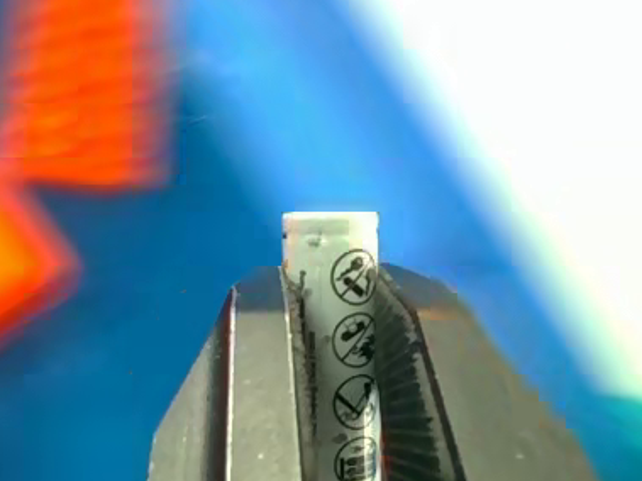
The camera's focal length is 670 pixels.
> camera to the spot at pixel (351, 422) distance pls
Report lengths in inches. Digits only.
3.7
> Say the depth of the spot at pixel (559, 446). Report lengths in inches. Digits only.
2.6
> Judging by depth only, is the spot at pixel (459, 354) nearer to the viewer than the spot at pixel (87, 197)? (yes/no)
yes
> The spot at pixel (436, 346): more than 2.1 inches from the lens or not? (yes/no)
yes
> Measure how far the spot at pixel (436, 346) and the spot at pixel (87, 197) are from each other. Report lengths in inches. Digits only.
4.2
